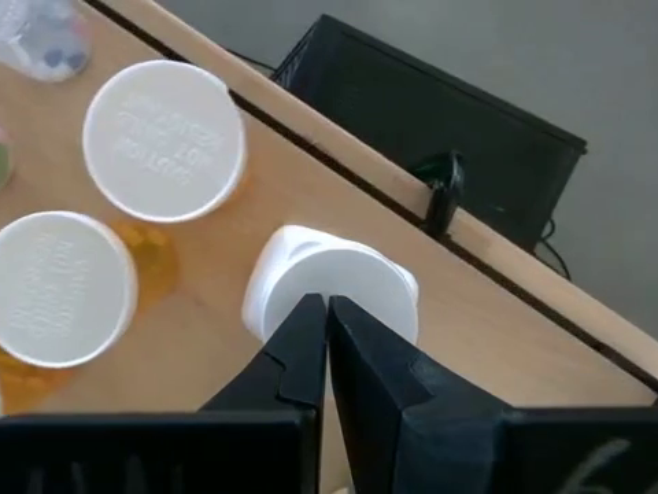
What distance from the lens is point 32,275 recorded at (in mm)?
120

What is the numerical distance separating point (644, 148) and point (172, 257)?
1.367 metres

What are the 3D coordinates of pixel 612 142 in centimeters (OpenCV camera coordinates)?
(72.1, -26.8, 119.8)

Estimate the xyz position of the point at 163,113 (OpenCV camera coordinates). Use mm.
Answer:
(-46, -37, 120)

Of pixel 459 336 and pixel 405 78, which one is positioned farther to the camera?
pixel 405 78

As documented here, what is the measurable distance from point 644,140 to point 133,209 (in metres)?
1.407

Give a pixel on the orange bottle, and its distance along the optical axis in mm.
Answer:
(159, 137), 120 mm

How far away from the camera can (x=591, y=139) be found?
47.03 inches

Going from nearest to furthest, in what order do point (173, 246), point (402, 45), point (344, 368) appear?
point (344, 368) < point (173, 246) < point (402, 45)

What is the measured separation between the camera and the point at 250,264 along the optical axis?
189 millimetres

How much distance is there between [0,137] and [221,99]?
0.117m

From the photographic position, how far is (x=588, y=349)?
20.3 cm

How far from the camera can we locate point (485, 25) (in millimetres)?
1169

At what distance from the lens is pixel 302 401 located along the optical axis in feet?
0.199

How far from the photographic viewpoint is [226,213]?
0.614ft

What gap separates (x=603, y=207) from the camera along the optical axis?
120.5 cm

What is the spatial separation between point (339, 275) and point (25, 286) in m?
0.089
